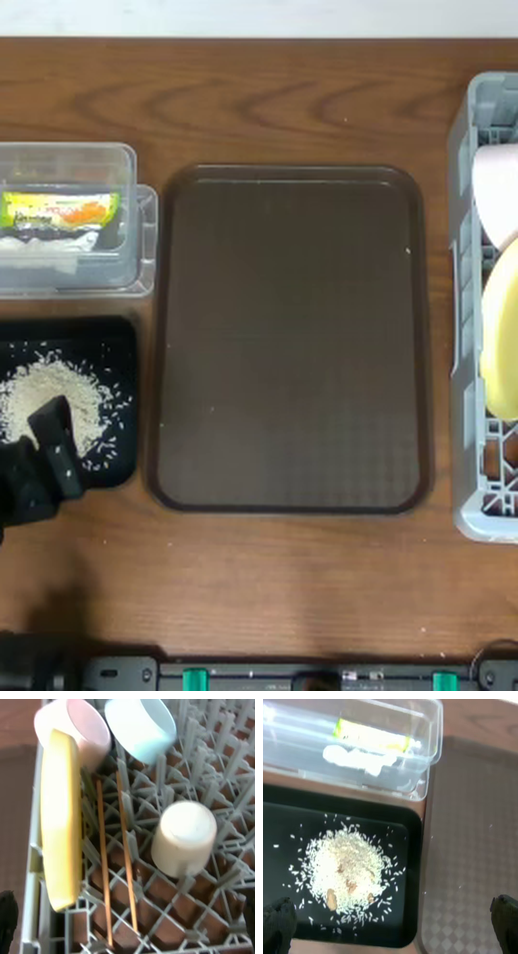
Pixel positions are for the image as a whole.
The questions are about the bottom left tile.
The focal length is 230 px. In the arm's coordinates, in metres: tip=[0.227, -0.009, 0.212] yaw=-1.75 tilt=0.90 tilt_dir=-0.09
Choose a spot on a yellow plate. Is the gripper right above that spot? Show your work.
Yellow plate: at (59, 820)
Going straight down, the gripper lands at: (145, 930)
Error right in the image ≈ -0.054 m
Error up in the image ≈ 0.066 m
Image right, in the arm's axes = (cos(yaw), sin(yaw)) = (cos(-1.75), sin(-1.75)) = (-0.178, -0.984)
Image up, in the arm's axes = (-sin(yaw), cos(yaw)) = (0.984, -0.178)
Move = error right × image right + error up × image up = -0.054 × (-0.178, -0.984) + 0.066 × (0.984, -0.178) = (0.075, 0.041) m
Goal = tip + move = (0.227, -0.009) + (0.075, 0.041) = (0.302, 0.032) m
Length of the move = √(0.075² + 0.041²) = 0.085 m
Lined up (within 0.02 m)? 0.085 ≥ 0.02, so no
